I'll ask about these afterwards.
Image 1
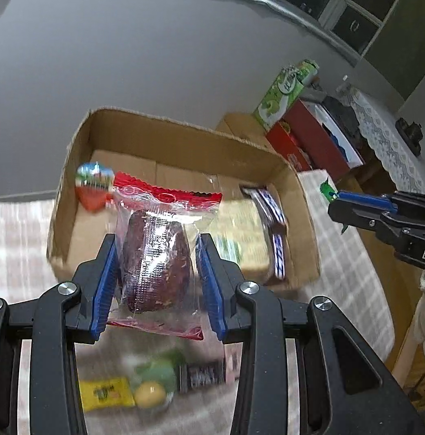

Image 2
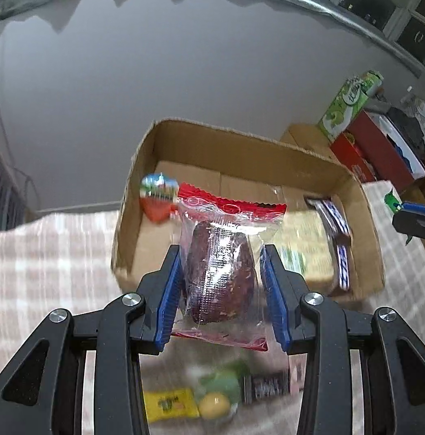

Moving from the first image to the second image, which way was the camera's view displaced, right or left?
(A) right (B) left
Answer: B
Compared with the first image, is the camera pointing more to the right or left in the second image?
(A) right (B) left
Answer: B
